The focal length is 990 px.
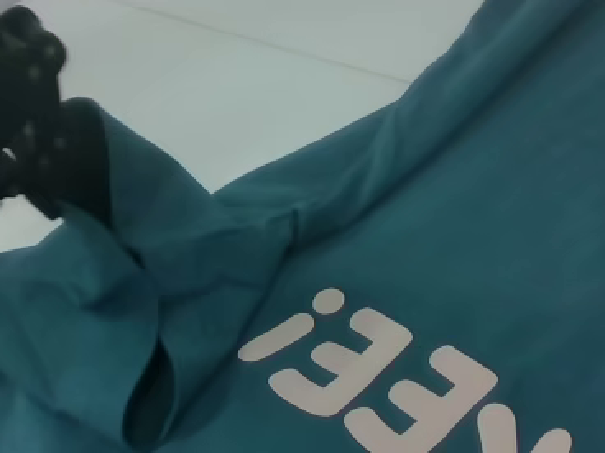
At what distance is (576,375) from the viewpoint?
359 mm

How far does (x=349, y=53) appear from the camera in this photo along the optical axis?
0.631 m

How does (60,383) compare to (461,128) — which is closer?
(60,383)

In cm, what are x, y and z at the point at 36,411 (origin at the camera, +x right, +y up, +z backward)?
(-10.9, -7.6, -40.3)

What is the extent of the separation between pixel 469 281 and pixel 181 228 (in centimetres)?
12.3

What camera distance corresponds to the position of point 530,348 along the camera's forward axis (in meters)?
0.375

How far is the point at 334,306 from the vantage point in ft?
1.381

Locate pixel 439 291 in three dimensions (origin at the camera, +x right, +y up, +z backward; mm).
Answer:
(56, -27, -414)

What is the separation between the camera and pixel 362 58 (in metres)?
0.622

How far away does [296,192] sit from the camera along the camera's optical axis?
50.2 centimetres

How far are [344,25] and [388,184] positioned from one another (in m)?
0.212

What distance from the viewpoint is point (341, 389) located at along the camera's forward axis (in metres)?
0.379

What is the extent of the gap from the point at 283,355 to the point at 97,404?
3.03 inches

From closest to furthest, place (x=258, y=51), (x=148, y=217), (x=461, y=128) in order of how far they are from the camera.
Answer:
(x=148, y=217) → (x=461, y=128) → (x=258, y=51)

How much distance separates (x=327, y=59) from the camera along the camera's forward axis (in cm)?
63.1

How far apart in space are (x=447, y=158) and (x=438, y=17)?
0.579 feet

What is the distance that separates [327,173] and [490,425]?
0.196 m

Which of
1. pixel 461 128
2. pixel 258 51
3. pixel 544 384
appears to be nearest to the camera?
pixel 544 384

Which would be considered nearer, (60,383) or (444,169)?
(60,383)

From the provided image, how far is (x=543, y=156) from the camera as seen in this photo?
0.482 meters

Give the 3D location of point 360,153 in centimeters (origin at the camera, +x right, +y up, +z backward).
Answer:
(3.0, 3.8, -52.1)

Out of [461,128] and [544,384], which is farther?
[461,128]

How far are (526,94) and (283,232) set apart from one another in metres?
0.161
